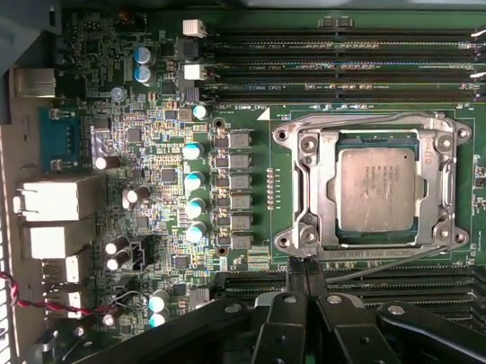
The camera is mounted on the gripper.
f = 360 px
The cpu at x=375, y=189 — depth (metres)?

0.180

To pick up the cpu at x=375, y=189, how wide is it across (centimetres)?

4.0

